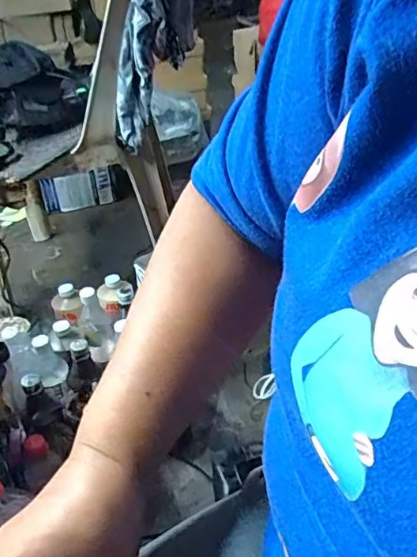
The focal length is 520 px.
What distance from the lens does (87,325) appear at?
0.984 m

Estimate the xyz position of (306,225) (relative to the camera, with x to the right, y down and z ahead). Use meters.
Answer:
(0.037, -0.020, 0.206)

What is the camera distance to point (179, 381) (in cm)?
29.9

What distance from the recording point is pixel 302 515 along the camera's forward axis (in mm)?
205

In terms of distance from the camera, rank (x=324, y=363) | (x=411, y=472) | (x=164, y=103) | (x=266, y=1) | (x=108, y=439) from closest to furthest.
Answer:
1. (x=411, y=472)
2. (x=324, y=363)
3. (x=108, y=439)
4. (x=266, y=1)
5. (x=164, y=103)

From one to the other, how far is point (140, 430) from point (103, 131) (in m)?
0.783

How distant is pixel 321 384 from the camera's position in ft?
0.562

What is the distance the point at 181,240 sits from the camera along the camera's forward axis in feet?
1.069

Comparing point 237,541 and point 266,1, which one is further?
point 266,1

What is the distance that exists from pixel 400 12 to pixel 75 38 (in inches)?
71.97

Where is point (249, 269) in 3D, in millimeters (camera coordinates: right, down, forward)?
(24, -6, 325)

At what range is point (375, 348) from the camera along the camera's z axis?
157 millimetres

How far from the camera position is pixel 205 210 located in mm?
332

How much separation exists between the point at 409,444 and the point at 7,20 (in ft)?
6.238

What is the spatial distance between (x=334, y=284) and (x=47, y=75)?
98.7 cm

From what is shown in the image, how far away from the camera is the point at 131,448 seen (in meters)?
0.281

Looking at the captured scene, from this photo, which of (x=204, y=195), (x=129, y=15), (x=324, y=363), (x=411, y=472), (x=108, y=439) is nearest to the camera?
(x=411, y=472)

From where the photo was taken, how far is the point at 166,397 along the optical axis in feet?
0.966

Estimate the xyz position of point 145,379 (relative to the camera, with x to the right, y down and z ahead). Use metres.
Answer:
(-0.036, 0.058, 0.294)

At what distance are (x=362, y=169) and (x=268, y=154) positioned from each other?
90 millimetres

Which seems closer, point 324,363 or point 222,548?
point 324,363

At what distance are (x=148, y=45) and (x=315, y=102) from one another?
0.828 metres

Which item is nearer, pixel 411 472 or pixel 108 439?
pixel 411 472
